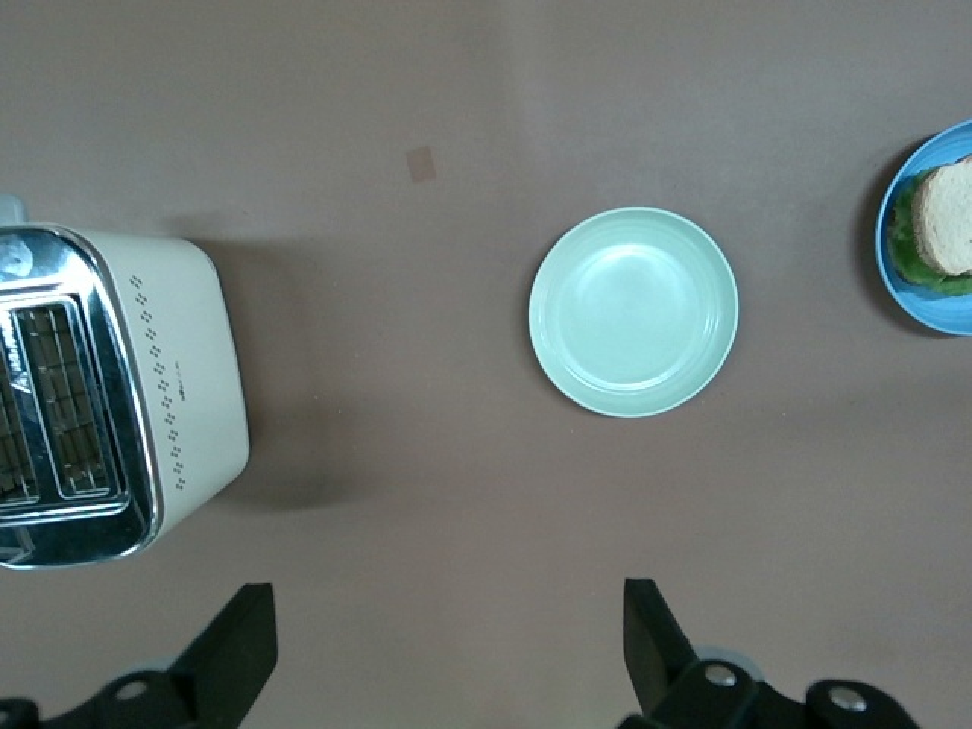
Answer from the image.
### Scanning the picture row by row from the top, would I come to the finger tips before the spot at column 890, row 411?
No.

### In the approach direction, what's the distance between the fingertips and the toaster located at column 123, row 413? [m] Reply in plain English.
Depth-wise, along the approach, the toaster located at column 123, row 413 lies in front of the fingers by 0.254 m.

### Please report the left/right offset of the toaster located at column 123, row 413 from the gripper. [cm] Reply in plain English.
Relative to the jaws, the side-to-side position of the toaster located at column 123, row 413 is 25.3 cm left.

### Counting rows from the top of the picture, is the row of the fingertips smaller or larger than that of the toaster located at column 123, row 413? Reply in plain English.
The row number is larger for the fingertips.

